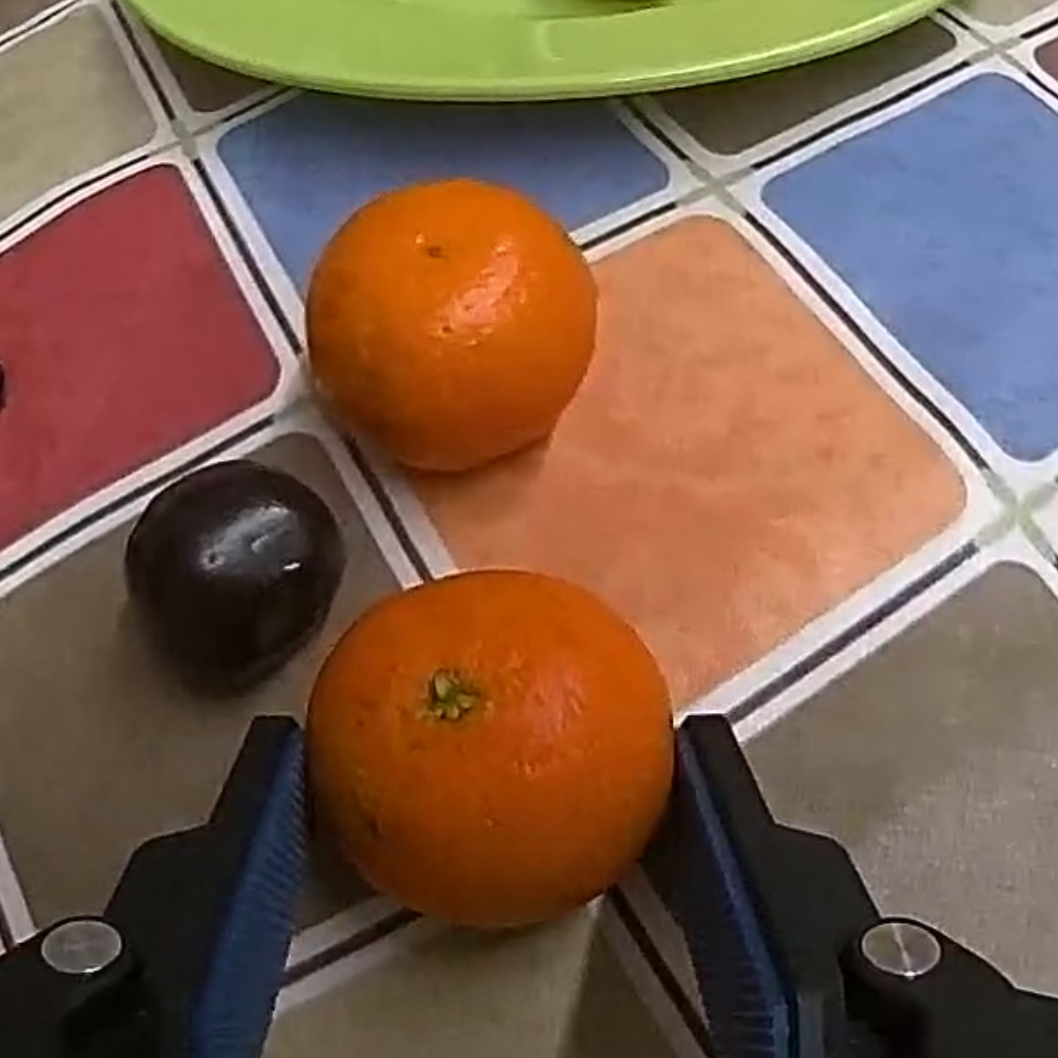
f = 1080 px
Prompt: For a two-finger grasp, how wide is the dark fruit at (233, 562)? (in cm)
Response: 2.9 cm

